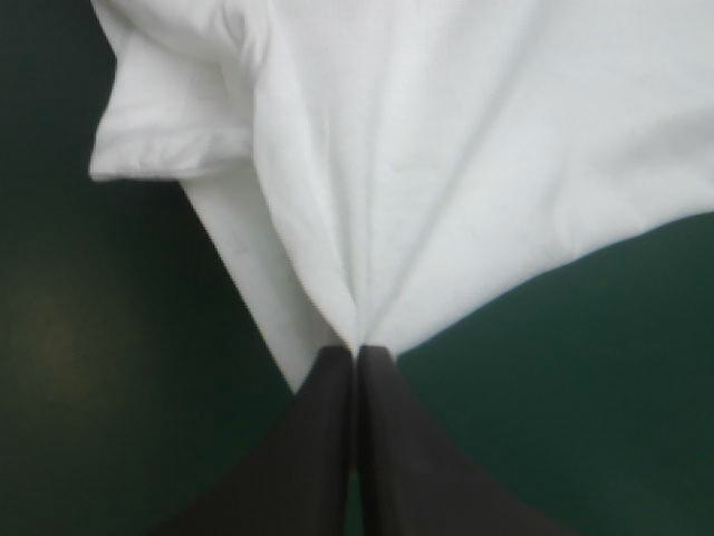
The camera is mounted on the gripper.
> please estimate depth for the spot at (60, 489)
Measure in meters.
0.229 m
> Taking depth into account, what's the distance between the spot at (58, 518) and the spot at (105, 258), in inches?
4.3 in
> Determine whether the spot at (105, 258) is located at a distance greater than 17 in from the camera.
no
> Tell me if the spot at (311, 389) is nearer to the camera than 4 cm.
no
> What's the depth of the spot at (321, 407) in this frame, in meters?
0.089 m
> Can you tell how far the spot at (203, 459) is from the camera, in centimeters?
23.5 cm
